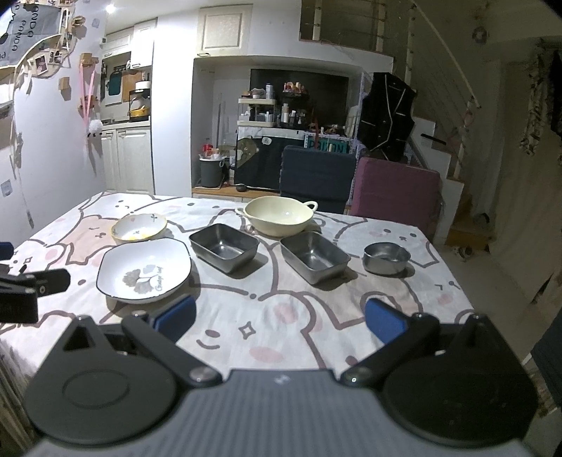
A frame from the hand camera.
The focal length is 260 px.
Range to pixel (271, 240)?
Its depth is about 641 millimeters.
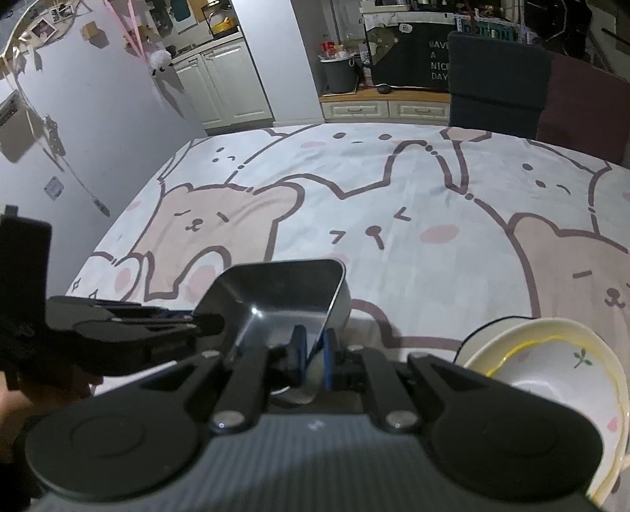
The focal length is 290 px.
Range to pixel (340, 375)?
Its depth is about 91 millimeters.
